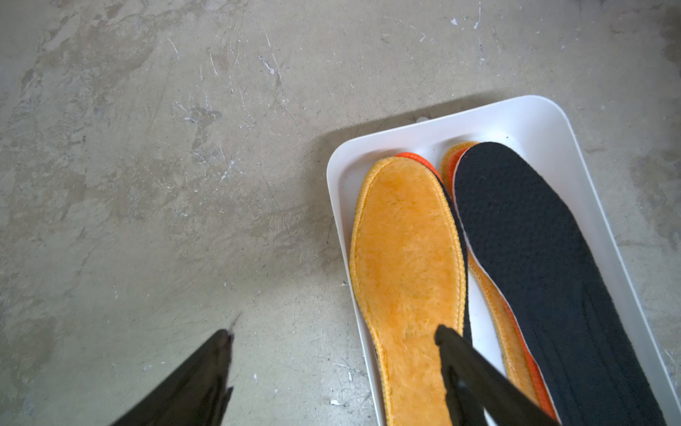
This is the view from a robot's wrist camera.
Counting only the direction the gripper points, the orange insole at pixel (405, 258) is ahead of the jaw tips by 3 inches.
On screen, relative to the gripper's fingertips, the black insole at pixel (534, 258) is higher.
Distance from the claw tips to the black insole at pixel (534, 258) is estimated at 7 inches.
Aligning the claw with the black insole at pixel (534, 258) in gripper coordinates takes 6 inches right and 1 inch down.
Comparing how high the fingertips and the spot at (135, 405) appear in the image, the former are higher.
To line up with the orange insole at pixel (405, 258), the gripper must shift right.
